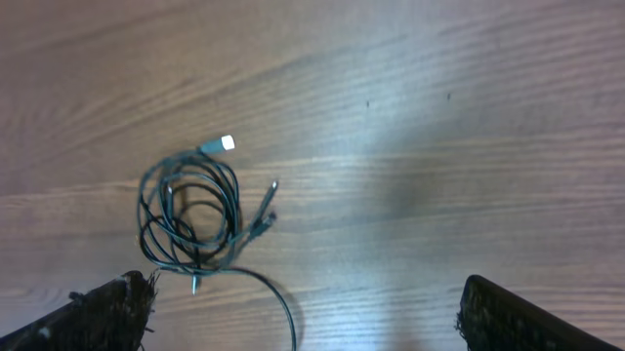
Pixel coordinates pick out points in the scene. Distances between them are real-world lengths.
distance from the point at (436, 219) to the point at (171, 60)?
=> 38.1cm
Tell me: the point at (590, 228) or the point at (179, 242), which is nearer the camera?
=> the point at (590, 228)
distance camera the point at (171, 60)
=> 40.9cm
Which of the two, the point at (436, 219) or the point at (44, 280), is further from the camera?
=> the point at (44, 280)
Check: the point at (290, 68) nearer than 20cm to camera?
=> no
